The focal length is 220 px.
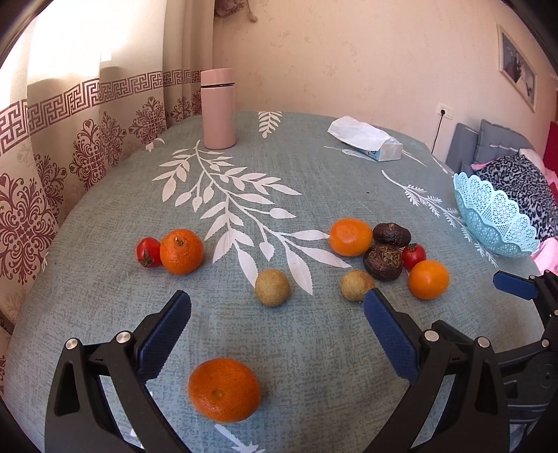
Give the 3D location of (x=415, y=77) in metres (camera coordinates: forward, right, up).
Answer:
(0.902, 0.894, 0.985)

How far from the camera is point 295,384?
0.11 meters

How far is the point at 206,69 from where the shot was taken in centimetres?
63.7

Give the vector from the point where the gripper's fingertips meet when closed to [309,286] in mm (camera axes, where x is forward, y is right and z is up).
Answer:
(41, 27, -12)

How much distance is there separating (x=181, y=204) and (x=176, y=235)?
9.6cm

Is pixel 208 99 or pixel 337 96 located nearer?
pixel 208 99

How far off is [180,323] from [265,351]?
0.205 ft

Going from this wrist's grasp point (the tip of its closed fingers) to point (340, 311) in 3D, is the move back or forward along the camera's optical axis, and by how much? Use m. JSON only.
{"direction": "forward", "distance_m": 0.022}

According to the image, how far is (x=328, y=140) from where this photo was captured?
0.45m

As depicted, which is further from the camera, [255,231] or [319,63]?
[319,63]

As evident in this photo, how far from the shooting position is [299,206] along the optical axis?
0.26 m

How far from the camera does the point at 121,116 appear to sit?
37.0cm

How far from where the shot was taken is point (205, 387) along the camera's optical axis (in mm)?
81

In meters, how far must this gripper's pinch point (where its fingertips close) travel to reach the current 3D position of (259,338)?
0.04

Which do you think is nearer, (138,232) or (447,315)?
(447,315)

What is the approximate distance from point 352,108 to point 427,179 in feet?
3.17

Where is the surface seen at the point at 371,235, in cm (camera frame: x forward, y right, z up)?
(18.6, 8.8, -0.5)

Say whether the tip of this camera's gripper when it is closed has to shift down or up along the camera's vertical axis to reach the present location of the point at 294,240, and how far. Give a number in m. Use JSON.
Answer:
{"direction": "up", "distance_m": 0.024}

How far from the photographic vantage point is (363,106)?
1.07m

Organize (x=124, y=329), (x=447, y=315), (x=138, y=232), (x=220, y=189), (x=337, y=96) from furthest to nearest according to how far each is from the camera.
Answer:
1. (x=337, y=96)
2. (x=220, y=189)
3. (x=138, y=232)
4. (x=447, y=315)
5. (x=124, y=329)

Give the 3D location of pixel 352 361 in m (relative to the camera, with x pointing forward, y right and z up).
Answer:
(0.121, 0.052, -0.090)

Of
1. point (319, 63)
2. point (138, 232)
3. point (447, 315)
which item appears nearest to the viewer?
point (447, 315)

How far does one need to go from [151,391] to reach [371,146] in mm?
464

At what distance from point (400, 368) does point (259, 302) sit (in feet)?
0.37

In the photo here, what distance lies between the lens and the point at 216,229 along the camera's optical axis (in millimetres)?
214

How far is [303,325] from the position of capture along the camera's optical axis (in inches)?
5.59

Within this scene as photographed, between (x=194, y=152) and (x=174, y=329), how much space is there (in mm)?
334
